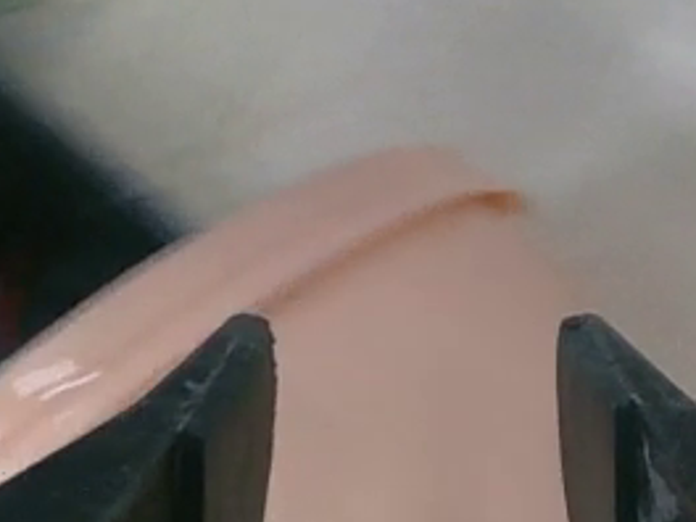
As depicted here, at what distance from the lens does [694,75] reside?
0.38 metres

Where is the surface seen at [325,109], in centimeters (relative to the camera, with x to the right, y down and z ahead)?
(-0.8, -5.9, 44.8)

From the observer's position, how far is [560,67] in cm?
40.0

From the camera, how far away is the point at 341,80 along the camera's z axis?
0.44m

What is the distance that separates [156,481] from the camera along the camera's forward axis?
9.4 centimetres

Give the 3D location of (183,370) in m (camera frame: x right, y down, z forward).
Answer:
(-0.017, 0.011, 0.122)

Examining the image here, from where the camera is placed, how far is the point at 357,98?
0.44m

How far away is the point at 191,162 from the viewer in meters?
0.48

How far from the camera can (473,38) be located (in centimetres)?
41.6

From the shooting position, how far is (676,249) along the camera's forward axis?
38.0cm

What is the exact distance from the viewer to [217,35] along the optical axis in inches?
18.64
